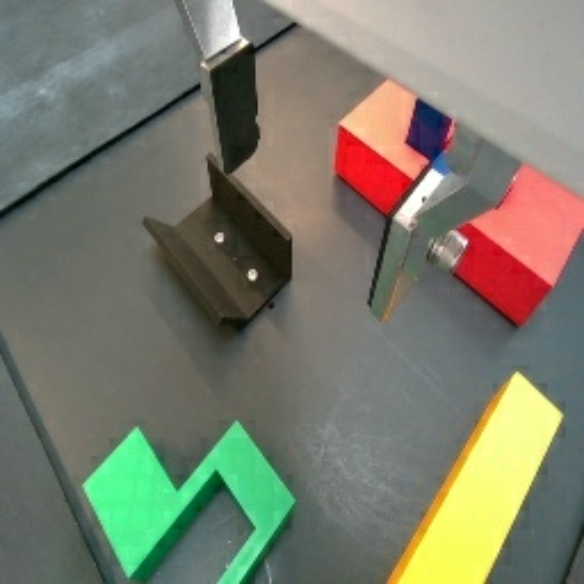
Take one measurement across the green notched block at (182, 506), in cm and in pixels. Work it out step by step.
Physical size ~ 13.5 cm
Opposite edges: (96, 512), (294, 499)
Size in the image = sqrt((294 - 96)**2 + (512 - 499)**2) = 198 px
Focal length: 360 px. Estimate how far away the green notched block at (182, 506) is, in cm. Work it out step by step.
Distance from the camera = focal length * physical size / size in the image = 360 * 13.5 / 198 = 24.5 cm
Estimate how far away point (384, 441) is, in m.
0.29
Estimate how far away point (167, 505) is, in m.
0.24
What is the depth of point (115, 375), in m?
0.32
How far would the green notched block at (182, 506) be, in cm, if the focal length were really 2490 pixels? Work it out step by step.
Distance from the camera = focal length * physical size / size in the image = 2490 * 13.5 / 198 = 169.8 cm
